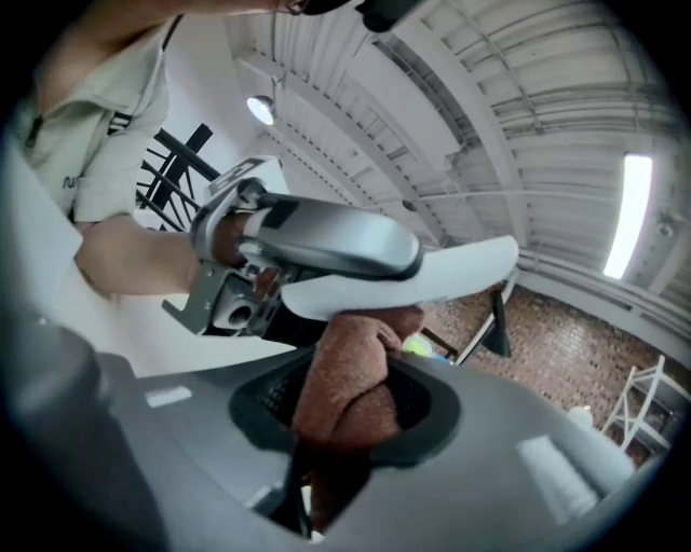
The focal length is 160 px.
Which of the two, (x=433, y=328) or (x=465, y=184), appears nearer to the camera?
(x=465, y=184)

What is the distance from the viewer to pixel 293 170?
16.715 feet

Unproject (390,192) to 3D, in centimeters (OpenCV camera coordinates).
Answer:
(102.4, -183.6, 363.2)

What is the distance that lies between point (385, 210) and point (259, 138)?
5092 mm

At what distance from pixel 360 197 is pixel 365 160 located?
4.931 ft

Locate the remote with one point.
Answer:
[443, 276]

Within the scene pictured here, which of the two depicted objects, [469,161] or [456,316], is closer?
[469,161]

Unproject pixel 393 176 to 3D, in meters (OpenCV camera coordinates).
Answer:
(0.848, -1.712, 2.713)

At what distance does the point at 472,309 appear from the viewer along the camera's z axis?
222.3 cm

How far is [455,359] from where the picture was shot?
1938 millimetres

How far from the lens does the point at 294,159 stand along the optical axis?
4989mm

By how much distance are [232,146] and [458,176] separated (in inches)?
260.91

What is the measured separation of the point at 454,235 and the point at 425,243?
842 mm

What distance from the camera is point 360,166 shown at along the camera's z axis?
345.1 cm

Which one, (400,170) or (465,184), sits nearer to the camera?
(465,184)

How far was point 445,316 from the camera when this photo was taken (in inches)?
99.54

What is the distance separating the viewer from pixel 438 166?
163.0 cm

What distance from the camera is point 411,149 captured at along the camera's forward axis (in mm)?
1800
